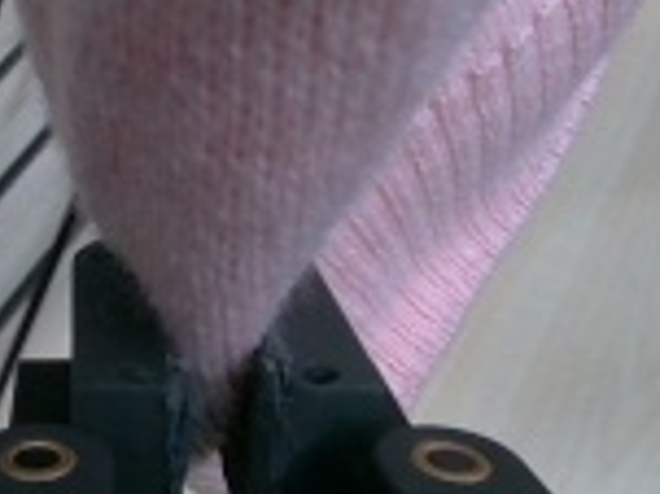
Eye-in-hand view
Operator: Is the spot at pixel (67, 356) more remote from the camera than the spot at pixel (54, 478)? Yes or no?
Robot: yes
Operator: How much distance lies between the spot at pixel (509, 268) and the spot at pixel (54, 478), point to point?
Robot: about 324 mm
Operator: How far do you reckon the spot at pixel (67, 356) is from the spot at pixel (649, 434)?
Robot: about 206 mm
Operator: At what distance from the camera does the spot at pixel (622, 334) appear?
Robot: about 382 mm
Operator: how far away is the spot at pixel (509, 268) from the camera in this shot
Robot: about 381 mm
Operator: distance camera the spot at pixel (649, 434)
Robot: about 368 mm
